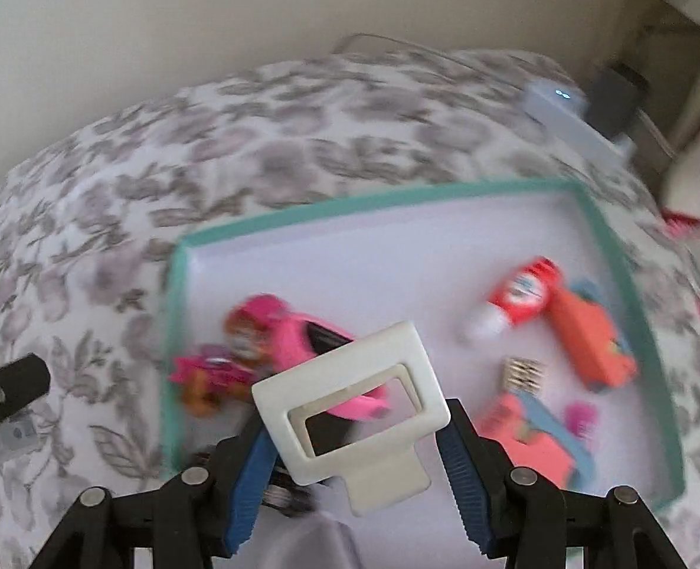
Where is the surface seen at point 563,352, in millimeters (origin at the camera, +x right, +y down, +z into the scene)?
(133, 40, 195)

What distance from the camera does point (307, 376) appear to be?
99 millimetres

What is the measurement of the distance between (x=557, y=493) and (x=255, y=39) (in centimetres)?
50.9

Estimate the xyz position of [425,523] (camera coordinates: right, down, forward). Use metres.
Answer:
(0.040, 0.126, 0.160)

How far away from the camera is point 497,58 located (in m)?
0.36

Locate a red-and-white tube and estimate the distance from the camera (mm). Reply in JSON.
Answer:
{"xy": [519, 297], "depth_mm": 194}

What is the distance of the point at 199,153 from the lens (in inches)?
12.42

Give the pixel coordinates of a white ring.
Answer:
(313,568)

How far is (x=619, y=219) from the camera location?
240 mm

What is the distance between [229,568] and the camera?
0.15 metres

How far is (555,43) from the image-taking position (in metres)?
0.37

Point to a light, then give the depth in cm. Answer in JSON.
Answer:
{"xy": [566, 113], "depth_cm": 26.4}

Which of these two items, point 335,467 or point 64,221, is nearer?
point 335,467

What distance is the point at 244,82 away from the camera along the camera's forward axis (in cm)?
37.2

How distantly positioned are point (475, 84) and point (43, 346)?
1.637ft

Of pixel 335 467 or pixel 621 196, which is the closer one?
pixel 335 467

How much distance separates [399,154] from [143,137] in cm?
29.9

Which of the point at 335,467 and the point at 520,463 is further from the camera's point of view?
the point at 520,463

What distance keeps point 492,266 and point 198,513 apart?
0.709ft

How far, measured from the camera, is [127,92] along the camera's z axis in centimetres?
40.2
